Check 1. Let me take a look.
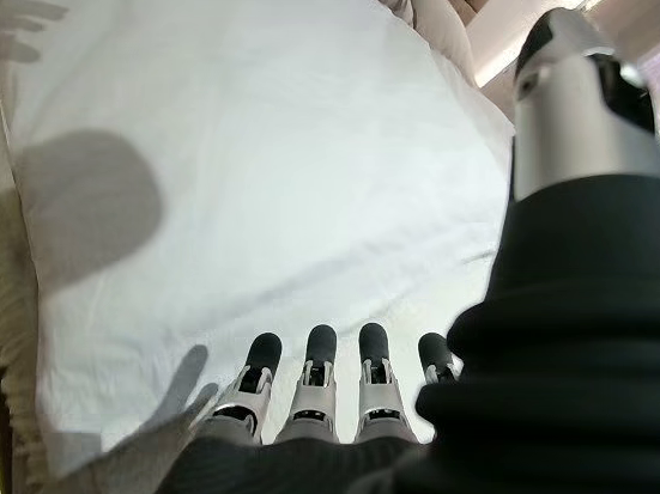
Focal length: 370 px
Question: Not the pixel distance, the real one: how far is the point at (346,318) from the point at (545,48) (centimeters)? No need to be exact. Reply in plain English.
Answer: Straight-line distance, the point at (346,318) to the point at (545,48): 29 cm.

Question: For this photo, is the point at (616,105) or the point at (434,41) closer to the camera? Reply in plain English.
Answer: Of the point at (616,105) and the point at (434,41), the shallower in depth is the point at (616,105).

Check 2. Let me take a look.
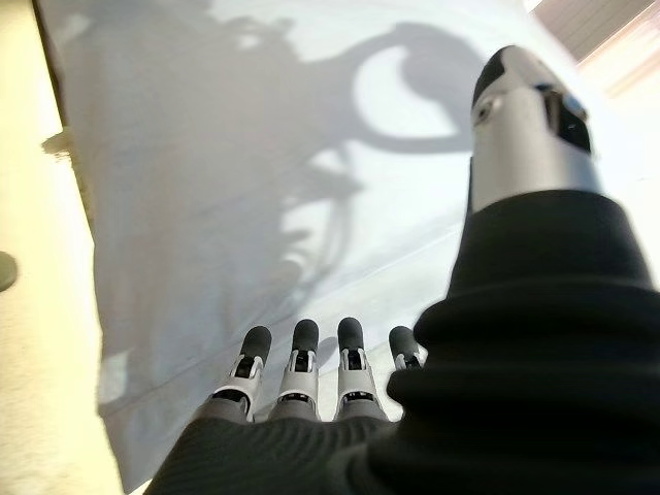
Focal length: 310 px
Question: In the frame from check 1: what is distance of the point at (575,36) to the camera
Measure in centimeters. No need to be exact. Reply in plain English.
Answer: As far as I can tell, the point at (575,36) is 7 cm from the camera.

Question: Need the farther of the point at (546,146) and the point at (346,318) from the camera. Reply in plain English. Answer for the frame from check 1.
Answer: Checking the point at (546,146) against the point at (346,318), the farther from the camera turns out to be the point at (346,318).

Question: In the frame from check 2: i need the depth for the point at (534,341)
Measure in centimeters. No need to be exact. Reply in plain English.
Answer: The range from the camera to the point at (534,341) is 5 cm.

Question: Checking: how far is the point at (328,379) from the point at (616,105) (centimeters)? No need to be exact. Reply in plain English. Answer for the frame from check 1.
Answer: distance from the point at (328,379) to the point at (616,105) is roughly 9 cm

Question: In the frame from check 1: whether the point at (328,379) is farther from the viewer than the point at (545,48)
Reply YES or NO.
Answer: YES.

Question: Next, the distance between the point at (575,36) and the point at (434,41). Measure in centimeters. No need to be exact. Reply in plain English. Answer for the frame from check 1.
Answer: A straight line from the point at (575,36) to the point at (434,41) would be 157 cm long.

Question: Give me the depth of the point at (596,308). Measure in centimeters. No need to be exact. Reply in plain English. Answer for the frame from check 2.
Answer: Along the camera's viewing axis, the point at (596,308) is 4 cm out.

